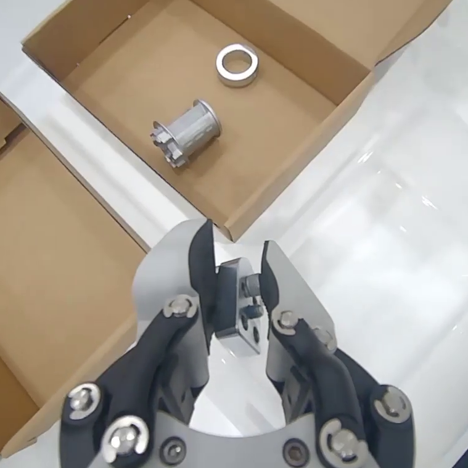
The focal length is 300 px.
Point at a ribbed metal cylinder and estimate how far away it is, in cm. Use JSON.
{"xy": [187, 132], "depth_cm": 28.8}
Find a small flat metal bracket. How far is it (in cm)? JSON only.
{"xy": [236, 315], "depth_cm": 11.9}
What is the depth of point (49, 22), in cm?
30.6
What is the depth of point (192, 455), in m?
0.061
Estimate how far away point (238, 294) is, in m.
0.125
